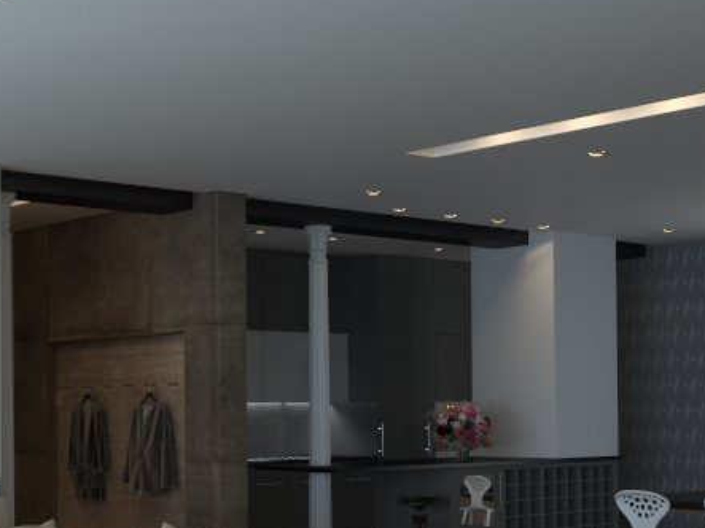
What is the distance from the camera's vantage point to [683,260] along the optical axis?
556 inches

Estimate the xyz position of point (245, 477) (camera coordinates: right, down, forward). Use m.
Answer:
(-0.78, 1.57, 10.28)

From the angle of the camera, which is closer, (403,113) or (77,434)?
(403,113)

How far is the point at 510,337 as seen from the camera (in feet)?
43.5

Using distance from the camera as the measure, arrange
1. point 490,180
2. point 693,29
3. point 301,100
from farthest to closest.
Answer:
point 490,180 > point 301,100 > point 693,29

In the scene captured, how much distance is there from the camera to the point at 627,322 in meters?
14.5

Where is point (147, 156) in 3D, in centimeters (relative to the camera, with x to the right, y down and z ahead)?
(-129, -67, 890)

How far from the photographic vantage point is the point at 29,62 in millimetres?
6481

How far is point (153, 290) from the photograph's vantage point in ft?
35.5

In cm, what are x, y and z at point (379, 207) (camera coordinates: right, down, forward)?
(21, -44, 1133)

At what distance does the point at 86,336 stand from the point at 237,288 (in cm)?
178

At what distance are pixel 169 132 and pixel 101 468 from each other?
4.04 m

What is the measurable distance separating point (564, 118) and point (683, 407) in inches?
264

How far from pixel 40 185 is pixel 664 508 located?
4.76m

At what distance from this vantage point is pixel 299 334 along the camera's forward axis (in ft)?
47.1

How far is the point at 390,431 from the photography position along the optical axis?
1455 cm

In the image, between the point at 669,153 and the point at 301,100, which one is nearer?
the point at 301,100

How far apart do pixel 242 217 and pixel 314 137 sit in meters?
2.19

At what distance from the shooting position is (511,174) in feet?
32.3

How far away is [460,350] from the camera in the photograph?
15.4 meters

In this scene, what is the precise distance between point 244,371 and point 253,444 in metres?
4.07

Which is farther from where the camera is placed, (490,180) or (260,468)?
(260,468)

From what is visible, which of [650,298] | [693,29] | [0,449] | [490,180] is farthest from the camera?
[650,298]
